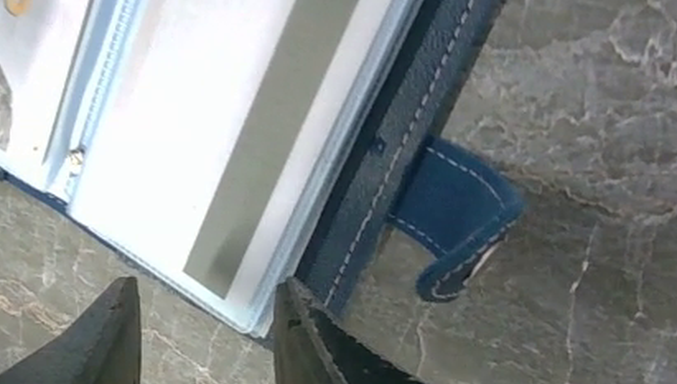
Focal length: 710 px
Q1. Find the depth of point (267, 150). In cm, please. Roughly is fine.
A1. 16 cm.

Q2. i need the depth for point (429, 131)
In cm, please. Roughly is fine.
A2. 16 cm, roughly.

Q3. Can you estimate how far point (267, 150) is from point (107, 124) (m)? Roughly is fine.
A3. Straight line: 0.04 m.

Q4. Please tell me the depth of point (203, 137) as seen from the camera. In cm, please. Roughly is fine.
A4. It's about 16 cm away.

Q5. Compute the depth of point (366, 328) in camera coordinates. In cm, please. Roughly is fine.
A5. About 17 cm.

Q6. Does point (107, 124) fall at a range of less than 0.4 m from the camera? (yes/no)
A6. yes

